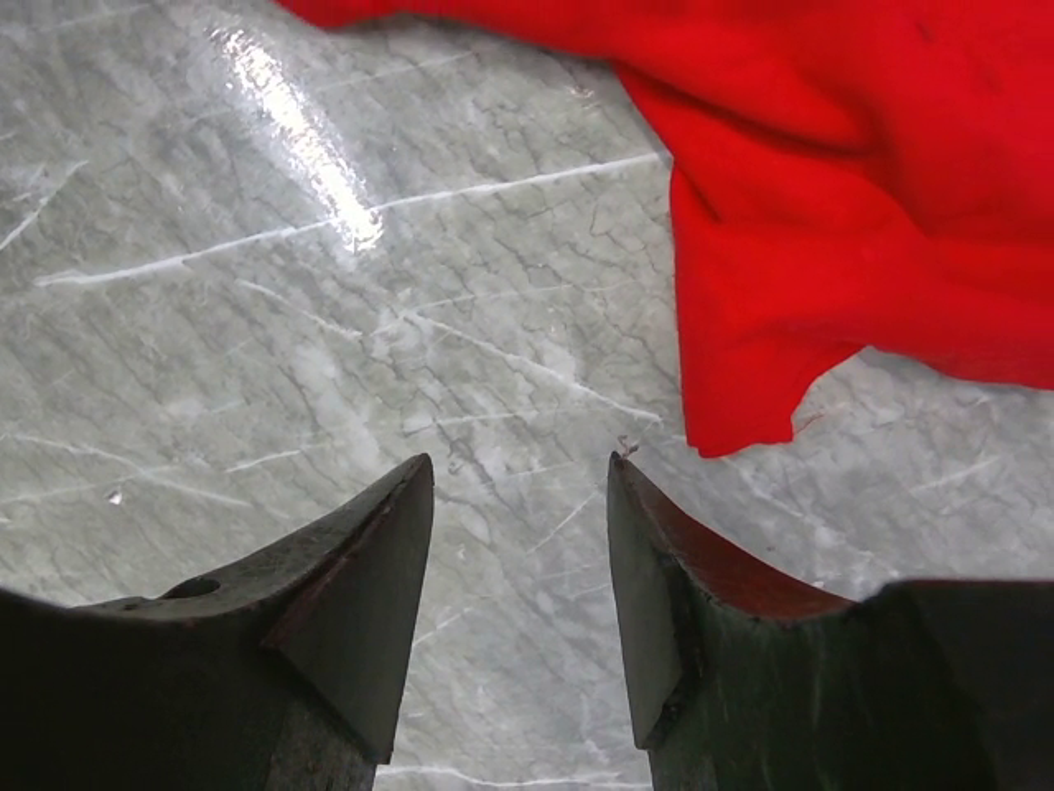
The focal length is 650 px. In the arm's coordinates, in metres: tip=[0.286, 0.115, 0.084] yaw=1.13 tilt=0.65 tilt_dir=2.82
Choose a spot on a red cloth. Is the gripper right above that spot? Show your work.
Red cloth: pixel (862, 144)
Spot straight below the gripper: (546, 397)
Gap right in the image ≈ 0.091 m
Gap up in the image ≈ 0.078 m
Image right, in the arm's axes = (cos(yaw), sin(yaw)) = (cos(1.13), sin(1.13)) = (0.427, 0.904)
Image up, in the arm's axes = (-sin(yaw), cos(yaw)) = (-0.904, 0.427)
Move = gap right × image right + gap up × image up = 0.091 × (0.427, 0.904) + 0.078 × (-0.904, 0.427) = (-0.032, 0.116) m
Goal = tip + move = (0.286, 0.115) + (-0.032, 0.116) = (0.254, 0.231) m
Length of the move = √((-0.032)² + 0.116²) = 0.120 m
Lined up (within 0.02 m)? 0.120 ≥ 0.02, so no
